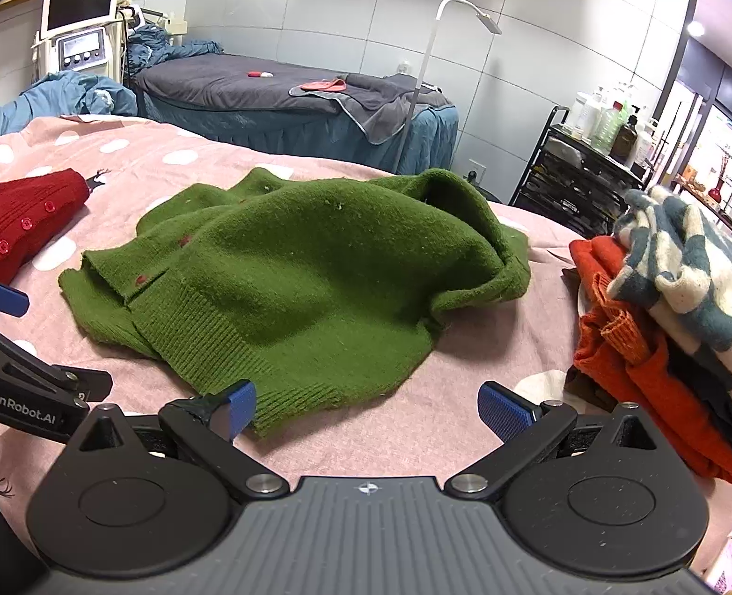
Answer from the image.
[INFO] farther object (the spot at 190,448 | the spot at 603,194): The spot at 603,194
[INFO] the spot at 190,448 ↔ the spot at 603,194 distance: 111.4 cm
[INFO] the spot at 569,106 distance from the spot at 293,293: 140.7 cm
[INFO] the spot at 296,430 observed depth: 23.4 cm
[INFO] the spot at 445,110 camera distance: 109.7 cm
[INFO] distance from camera to the spot at 293,293: 28.9 cm
[INFO] the spot at 296,430 to the spot at 445,110 dist: 119.9 cm
[INFO] camera depth of the spot at 569,106: 107.2 cm
